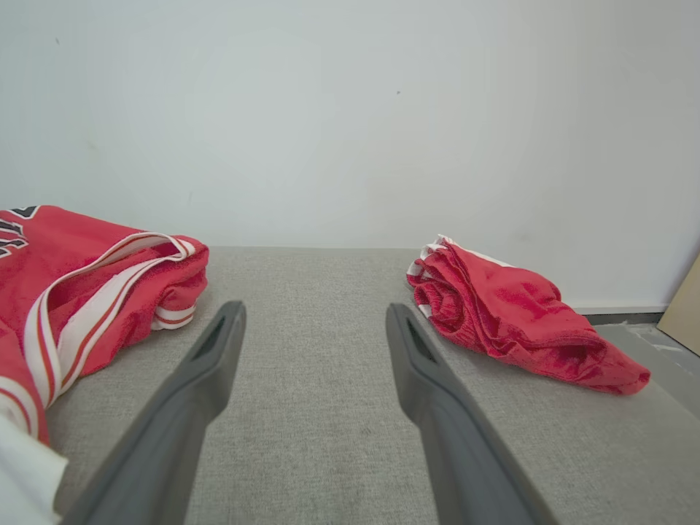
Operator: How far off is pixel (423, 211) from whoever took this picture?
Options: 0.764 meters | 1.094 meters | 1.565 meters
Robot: 0.764 meters
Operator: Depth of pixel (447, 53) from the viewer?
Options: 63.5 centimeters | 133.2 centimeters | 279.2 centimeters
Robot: 63.5 centimeters
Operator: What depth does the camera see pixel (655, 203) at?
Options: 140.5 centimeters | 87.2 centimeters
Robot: 87.2 centimeters
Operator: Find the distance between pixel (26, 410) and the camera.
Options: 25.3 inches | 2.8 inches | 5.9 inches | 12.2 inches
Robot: 5.9 inches
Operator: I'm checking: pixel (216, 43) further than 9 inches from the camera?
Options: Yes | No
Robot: Yes
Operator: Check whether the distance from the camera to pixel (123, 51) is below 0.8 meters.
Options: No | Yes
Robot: Yes
